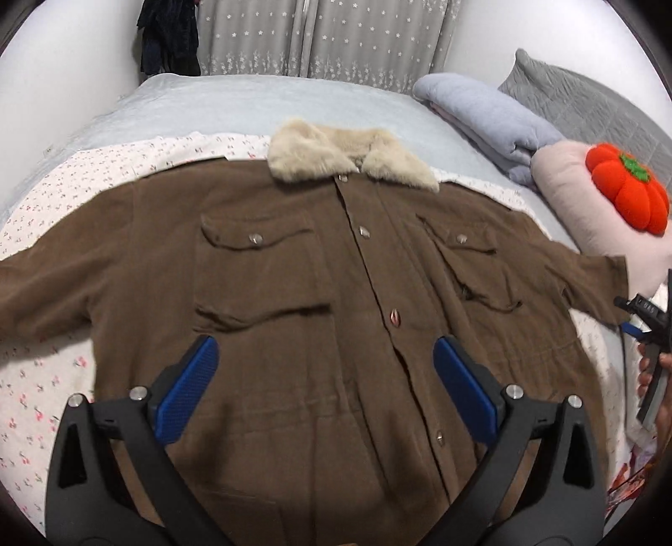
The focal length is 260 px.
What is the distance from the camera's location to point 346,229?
0.284 meters

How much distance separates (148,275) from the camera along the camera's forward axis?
0.197m

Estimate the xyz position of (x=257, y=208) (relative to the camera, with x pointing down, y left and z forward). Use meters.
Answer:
(-0.072, 0.081, 0.288)

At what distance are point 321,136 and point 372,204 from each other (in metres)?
0.174

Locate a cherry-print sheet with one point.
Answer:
[51,369]

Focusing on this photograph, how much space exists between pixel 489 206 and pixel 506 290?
178mm

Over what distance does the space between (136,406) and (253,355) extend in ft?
0.411

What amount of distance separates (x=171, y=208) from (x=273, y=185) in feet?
0.428

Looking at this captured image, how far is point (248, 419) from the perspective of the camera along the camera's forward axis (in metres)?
0.147

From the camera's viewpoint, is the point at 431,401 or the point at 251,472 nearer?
the point at 251,472

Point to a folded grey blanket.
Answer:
(482,109)

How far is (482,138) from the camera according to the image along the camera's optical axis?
2.366 feet

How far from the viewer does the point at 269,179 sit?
1.029 ft

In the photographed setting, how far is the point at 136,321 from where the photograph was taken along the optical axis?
16.7cm

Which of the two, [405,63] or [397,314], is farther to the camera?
[405,63]

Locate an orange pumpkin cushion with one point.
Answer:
[626,189]

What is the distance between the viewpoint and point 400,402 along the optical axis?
16.7 centimetres

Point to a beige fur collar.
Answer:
(348, 156)

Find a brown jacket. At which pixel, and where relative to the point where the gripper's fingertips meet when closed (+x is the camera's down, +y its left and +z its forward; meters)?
(318, 294), offset (-0.015, 0.007, 0.085)

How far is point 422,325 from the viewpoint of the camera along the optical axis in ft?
0.705

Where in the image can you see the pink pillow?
[588, 211]

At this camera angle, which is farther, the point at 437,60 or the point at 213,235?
the point at 437,60

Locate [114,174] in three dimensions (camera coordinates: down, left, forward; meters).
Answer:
(-0.171, 0.380, 0.322)
